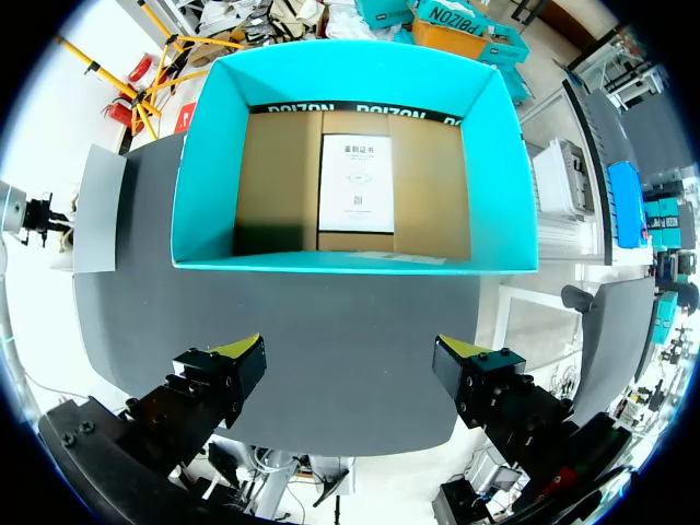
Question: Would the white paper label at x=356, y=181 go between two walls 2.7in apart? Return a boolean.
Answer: false

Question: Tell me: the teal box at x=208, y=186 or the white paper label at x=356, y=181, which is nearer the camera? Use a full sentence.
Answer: When the teal box at x=208, y=186 and the white paper label at x=356, y=181 are compared by distance to the camera, the closer is the teal box.

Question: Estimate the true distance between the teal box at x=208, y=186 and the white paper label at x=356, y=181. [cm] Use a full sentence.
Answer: The straight-line distance between the teal box at x=208, y=186 and the white paper label at x=356, y=181 is 22.0cm.

